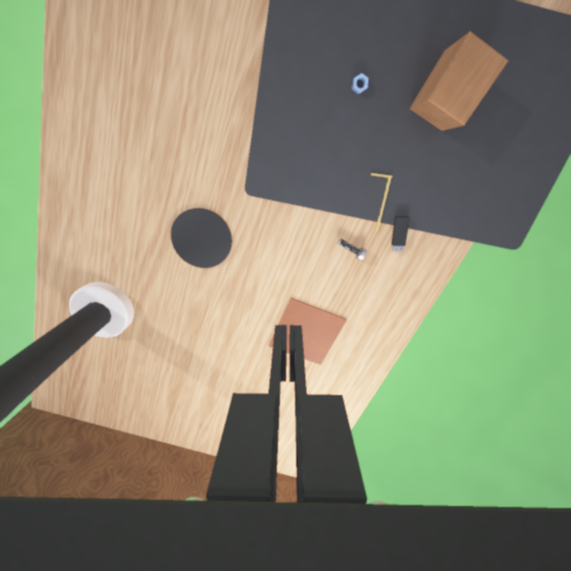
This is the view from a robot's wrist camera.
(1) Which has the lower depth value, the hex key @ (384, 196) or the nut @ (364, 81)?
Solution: The nut
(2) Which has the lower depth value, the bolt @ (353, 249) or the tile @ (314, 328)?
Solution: The bolt
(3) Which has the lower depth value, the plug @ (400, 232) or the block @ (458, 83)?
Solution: The block
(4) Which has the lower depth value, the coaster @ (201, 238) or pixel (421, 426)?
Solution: The coaster @ (201, 238)
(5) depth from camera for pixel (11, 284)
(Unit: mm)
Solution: 1366 millimetres
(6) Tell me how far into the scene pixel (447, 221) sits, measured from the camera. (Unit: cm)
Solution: 39.7 centimetres
